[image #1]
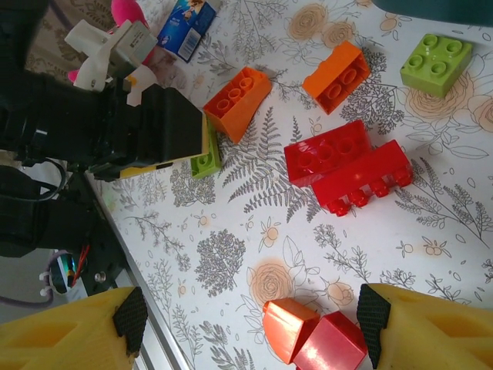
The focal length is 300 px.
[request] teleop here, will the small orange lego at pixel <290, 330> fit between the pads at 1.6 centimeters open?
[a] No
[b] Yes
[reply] [a] No
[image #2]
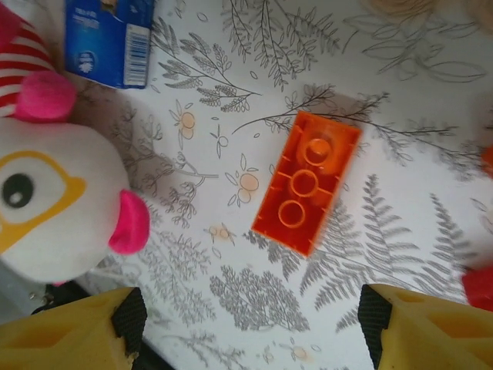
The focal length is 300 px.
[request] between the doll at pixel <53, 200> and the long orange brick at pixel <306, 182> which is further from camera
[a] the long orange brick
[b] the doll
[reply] [b] the doll
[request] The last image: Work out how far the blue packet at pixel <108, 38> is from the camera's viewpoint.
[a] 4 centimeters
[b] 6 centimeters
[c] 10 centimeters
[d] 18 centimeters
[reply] [d] 18 centimeters
